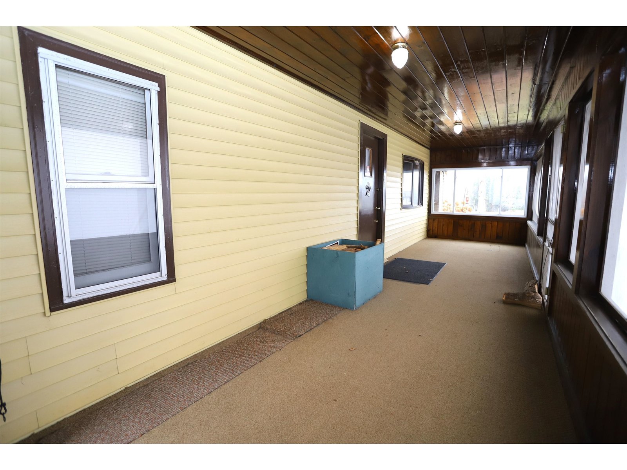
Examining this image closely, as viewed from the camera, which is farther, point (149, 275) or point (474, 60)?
point (474, 60)

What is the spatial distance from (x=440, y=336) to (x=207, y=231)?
7.76 feet

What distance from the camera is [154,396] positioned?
208cm

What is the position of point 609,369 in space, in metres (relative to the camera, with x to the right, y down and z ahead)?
(1.33, 0.61, 1.40)

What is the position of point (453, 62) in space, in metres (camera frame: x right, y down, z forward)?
(1.34, -1.66, 2.99)

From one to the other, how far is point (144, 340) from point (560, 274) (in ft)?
10.9

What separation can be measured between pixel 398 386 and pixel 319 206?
2372 millimetres

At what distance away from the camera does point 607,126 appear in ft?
5.99

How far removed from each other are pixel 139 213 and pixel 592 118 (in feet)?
9.74

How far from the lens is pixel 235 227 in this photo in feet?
9.31

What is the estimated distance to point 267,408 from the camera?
1.98 metres

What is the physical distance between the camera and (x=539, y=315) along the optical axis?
3475 mm

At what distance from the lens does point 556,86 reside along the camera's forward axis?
11.2 ft

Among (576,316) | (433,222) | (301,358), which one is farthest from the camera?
(433,222)

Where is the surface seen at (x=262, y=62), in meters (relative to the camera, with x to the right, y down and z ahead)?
(-0.49, -1.65, 2.99)

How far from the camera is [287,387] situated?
2205 millimetres

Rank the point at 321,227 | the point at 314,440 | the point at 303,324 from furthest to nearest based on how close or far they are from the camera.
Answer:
the point at 321,227 → the point at 303,324 → the point at 314,440

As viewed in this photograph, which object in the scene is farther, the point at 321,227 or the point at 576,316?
the point at 321,227

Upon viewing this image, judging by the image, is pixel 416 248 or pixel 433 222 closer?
pixel 416 248

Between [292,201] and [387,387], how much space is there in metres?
2.11

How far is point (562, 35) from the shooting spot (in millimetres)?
2373

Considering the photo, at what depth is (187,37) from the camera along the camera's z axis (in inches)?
92.7

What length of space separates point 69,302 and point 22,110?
1.06 m
